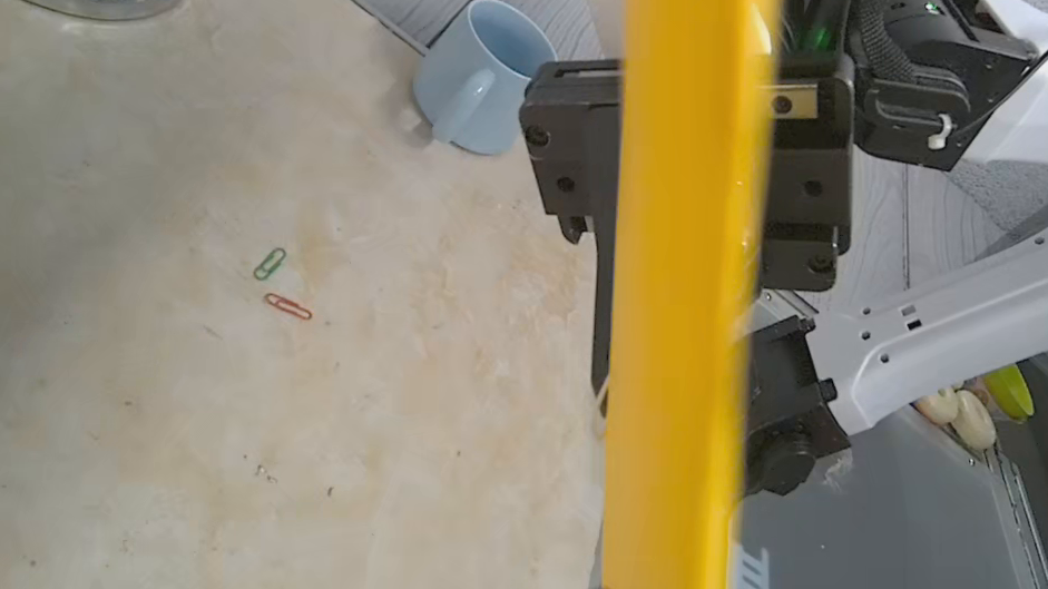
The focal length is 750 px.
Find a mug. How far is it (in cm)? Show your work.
Location: (480, 78)
Edge pixels: (448, 142), (513, 6)
Apparent size = sqrt((513 - 448)^2 + (142 - 6)^2) = 151 px
Actual size ≈ 12.5 cm
Depth = focal length * actual size / apparent size = 750 * 12.5 / 151 = 62.1 cm
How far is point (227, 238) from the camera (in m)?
0.443
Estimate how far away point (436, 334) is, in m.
0.503
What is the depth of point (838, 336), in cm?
46.7
